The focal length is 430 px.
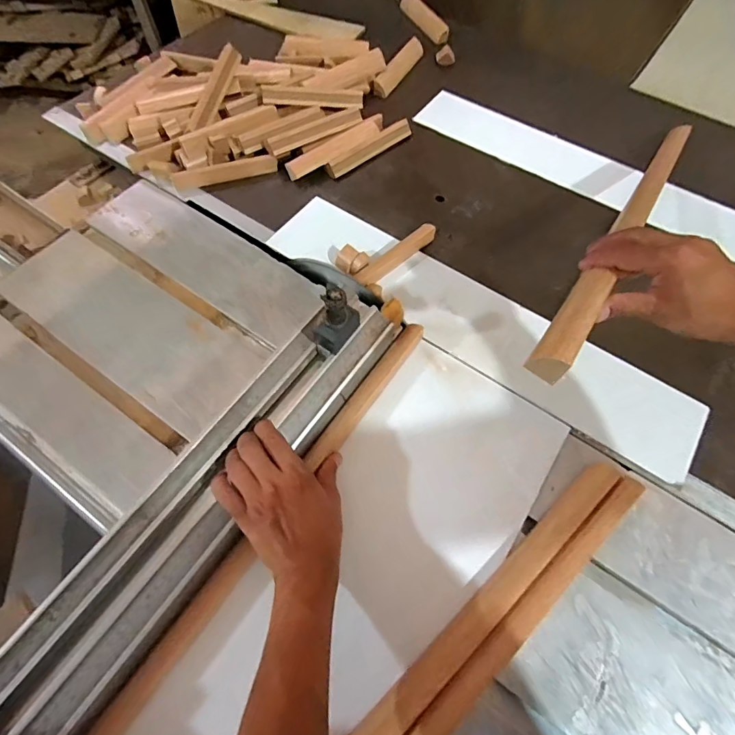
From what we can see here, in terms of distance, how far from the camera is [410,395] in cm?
51.2

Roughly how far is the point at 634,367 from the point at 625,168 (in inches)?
14.80

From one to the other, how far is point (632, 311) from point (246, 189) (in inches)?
22.11

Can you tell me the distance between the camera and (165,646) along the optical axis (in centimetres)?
38.7

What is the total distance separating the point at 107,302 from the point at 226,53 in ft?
1.530

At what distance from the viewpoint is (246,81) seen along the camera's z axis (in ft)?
2.376

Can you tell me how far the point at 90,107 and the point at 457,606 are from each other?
2.994 feet

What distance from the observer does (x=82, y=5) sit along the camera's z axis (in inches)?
67.57

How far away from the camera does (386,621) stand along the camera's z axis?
16.10 inches

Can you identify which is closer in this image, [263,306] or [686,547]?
[686,547]

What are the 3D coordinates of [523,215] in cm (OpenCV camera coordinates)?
(23.6, -22.9, 65.5)

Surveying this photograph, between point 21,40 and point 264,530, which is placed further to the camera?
point 21,40

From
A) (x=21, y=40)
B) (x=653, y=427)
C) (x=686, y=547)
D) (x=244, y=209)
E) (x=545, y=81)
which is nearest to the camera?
(x=686, y=547)

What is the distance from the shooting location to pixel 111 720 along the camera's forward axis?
364mm

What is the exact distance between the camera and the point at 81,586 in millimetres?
364

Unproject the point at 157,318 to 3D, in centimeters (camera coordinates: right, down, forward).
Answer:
(-26.9, -6.3, 55.4)

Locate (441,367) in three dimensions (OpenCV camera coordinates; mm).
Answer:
(91, 0, 533)

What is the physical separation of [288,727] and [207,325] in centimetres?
43.1

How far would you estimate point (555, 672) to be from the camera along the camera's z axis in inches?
15.64

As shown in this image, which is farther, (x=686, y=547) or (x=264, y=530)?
(x=686, y=547)

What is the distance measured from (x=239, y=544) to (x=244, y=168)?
0.553 meters

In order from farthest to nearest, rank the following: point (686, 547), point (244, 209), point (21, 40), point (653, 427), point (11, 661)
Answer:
point (21, 40)
point (244, 209)
point (653, 427)
point (686, 547)
point (11, 661)

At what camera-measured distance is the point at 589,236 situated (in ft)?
2.077
